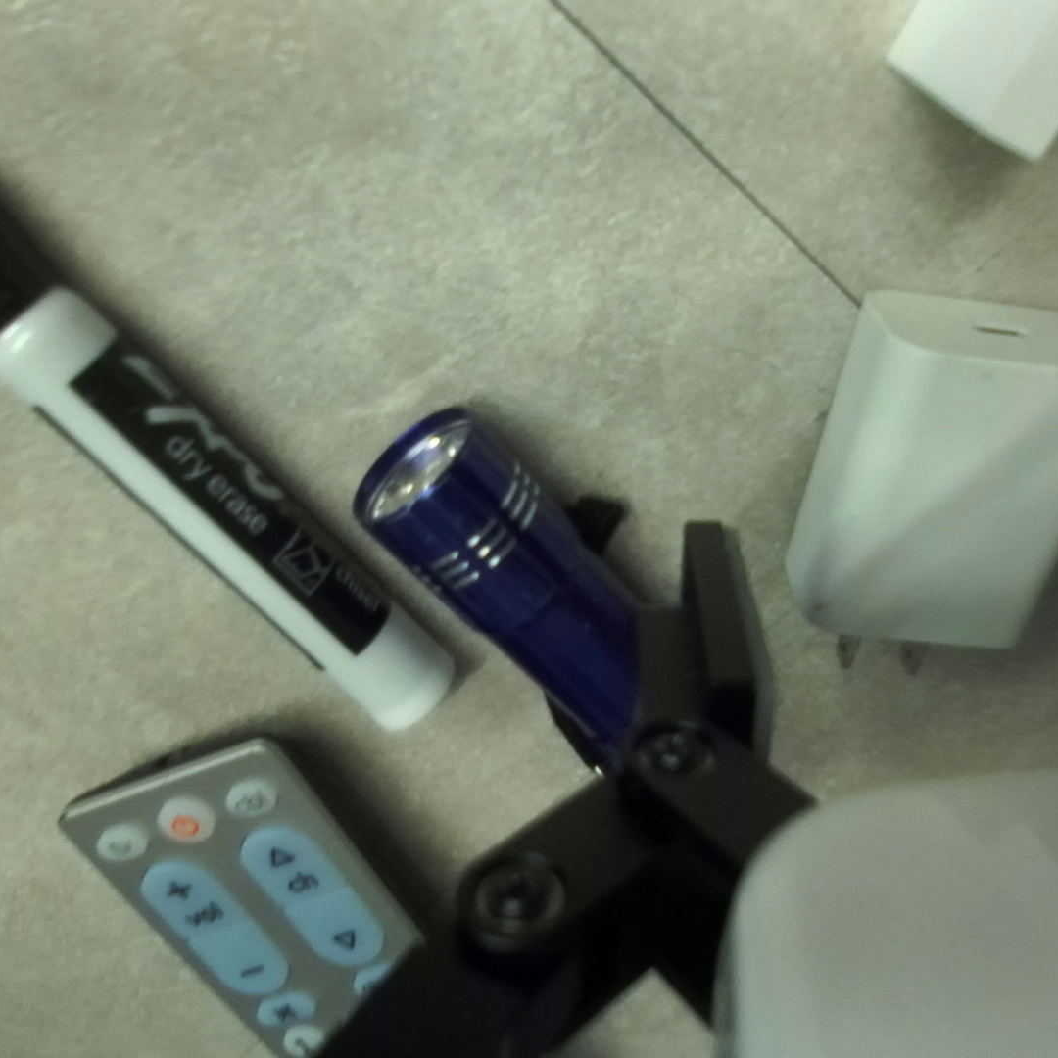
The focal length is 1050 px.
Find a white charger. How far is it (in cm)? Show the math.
Pixel: (955, 480)
Edge pixels: (910, 641), (1012, 306)
Apparent size = sqrt((1012 - 910)^2 + (641 - 306)^2) = 350 px
Real size: about 5.6 cm
Depth = focal length * real size / apparent size = 1050 * 5.6 / 350 = 16.8 cm
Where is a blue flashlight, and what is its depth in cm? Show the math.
Pixel: (497, 559)
Edge pixels: (476, 629), (578, 532)
Apparent size = sqrt((578 - 476)^2 + (629 - 532)^2) = 141 px
Real size: about 2.3 cm
Depth = focal length * real size / apparent size = 1050 * 2.3 / 141 = 17.1 cm
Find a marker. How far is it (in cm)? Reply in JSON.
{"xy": [203, 501], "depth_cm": 16.4}
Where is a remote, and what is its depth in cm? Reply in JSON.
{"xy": [241, 883], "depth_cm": 21.0}
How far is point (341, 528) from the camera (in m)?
0.188
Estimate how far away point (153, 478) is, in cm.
16.0
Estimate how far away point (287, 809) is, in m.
0.200
